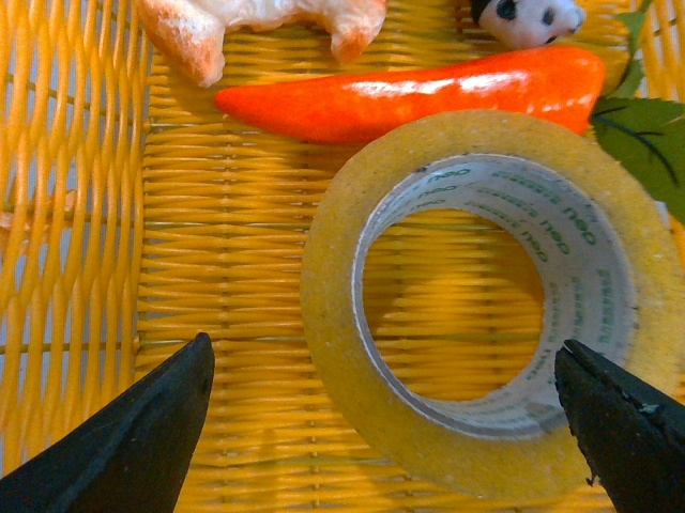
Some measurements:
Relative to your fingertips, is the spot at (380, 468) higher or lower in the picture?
lower
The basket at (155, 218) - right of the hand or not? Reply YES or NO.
NO
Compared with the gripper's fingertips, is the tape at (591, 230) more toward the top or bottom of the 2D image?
top
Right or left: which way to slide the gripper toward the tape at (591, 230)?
right
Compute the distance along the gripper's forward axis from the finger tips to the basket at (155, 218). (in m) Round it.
approximately 0.08 metres
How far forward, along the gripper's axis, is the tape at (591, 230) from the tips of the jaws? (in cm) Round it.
approximately 4 centimetres
